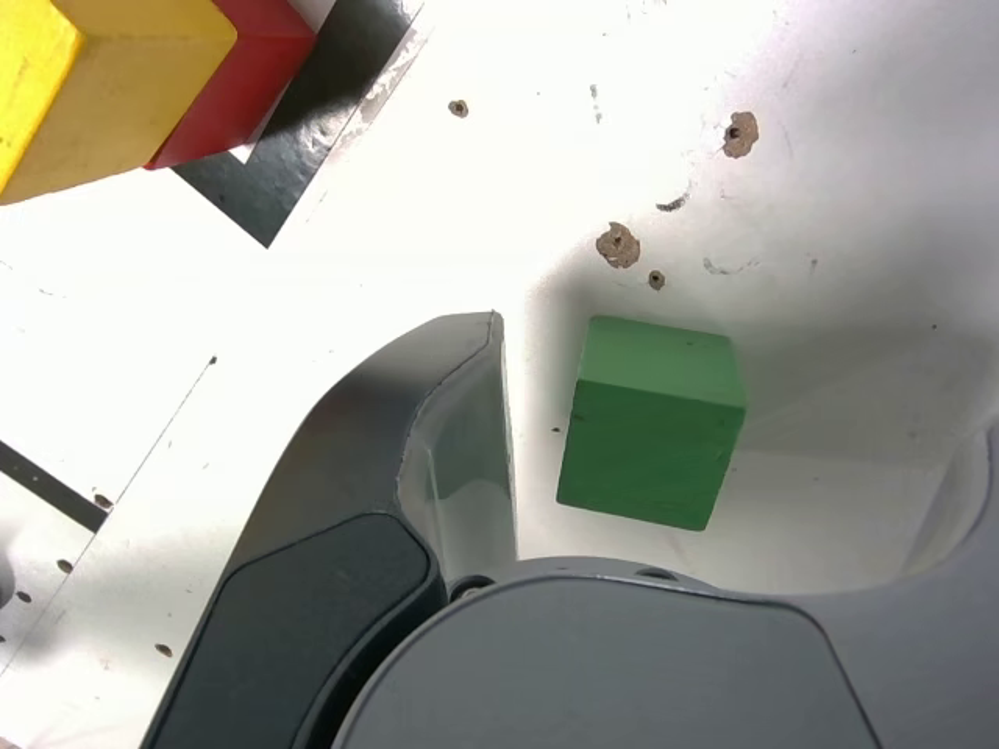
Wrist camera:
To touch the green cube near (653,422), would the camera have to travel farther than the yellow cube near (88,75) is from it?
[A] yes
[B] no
A
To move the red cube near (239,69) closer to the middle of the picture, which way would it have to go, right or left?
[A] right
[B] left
A
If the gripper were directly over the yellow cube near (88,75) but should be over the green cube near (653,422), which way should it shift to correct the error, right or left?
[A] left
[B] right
B
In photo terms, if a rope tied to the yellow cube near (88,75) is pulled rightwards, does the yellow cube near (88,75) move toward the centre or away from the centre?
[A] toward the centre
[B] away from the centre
A
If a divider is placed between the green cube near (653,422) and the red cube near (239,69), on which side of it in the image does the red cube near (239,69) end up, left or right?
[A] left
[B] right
A
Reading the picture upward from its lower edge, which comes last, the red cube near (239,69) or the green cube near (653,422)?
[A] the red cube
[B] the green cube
A
